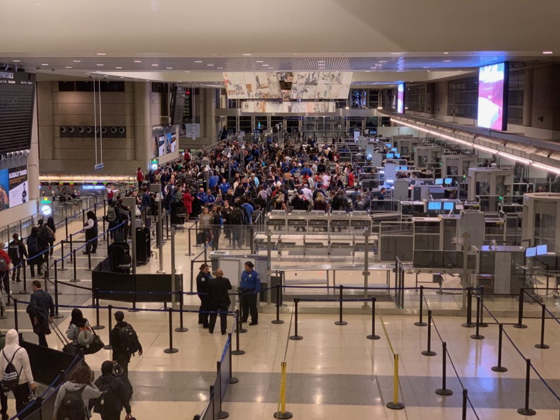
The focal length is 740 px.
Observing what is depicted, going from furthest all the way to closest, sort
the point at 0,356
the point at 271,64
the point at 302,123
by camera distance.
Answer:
1. the point at 302,123
2. the point at 271,64
3. the point at 0,356

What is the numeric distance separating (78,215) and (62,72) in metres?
4.30

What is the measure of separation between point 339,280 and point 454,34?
15.8 feet

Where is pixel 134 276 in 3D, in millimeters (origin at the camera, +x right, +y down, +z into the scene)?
(-2600, 1190, 13242)

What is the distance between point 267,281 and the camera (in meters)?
13.6

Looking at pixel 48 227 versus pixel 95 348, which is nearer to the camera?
pixel 95 348

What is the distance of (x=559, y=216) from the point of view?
1547 centimetres

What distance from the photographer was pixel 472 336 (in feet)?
39.0

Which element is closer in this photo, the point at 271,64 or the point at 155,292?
the point at 155,292

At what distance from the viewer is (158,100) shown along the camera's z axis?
34688mm

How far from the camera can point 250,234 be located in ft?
45.7

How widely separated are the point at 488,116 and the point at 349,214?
150 inches

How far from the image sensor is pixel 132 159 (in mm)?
32375

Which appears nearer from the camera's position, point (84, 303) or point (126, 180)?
point (84, 303)

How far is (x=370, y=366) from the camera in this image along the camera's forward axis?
10406 mm

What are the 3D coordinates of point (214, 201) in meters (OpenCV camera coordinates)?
(-2.14, -0.28, 24.19)

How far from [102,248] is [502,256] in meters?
9.78

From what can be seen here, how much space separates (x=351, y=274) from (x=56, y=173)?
2191 centimetres

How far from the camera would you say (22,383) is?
324 inches

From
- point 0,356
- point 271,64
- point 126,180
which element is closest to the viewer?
point 0,356

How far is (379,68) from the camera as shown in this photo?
1886cm

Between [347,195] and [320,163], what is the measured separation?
10654 millimetres

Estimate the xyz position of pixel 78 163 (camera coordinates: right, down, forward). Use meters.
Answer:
(-8.72, -2.00, 31.98)
